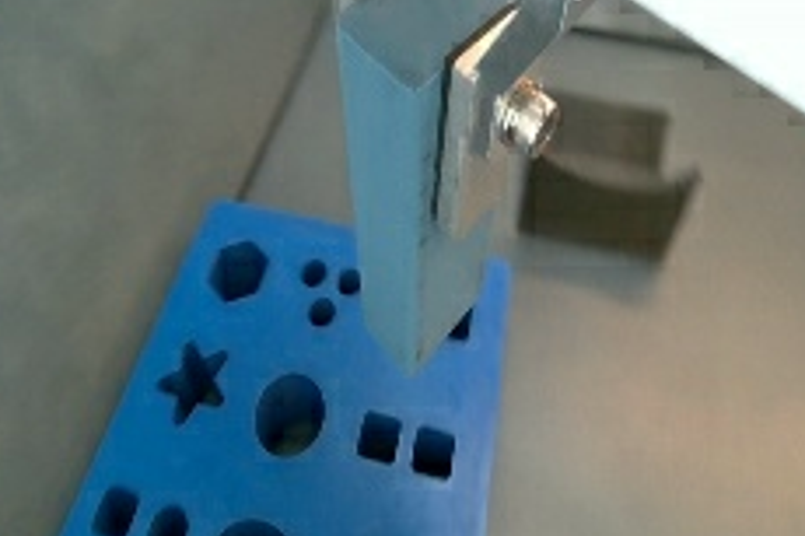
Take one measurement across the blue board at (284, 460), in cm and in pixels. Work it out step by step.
True span ≈ 22.6 cm
Edges: (112, 421), (484, 506)
Span in the image = √((484 - 112)² + (506 - 421)²) = 382 px
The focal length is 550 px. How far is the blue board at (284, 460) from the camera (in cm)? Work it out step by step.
Distance = focal length · true span / span in the image = 550 · 22.6 / 382 = 32.5 cm
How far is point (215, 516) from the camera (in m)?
0.306
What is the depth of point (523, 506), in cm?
35.4
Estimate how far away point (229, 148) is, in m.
0.500
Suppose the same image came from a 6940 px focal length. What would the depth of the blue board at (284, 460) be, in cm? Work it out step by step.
Distance = focal length · true span / span in the image = 6940 · 22.6 / 382 = 410.6 cm
